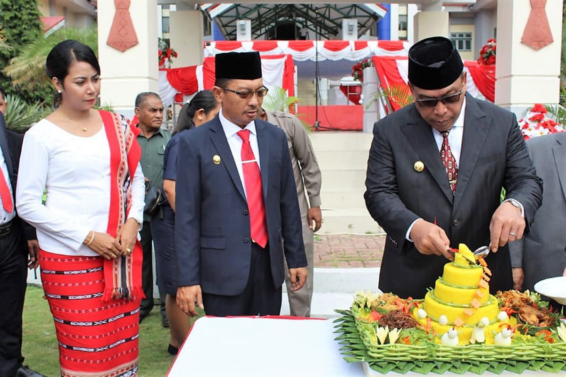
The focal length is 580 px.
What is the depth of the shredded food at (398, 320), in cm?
177.1
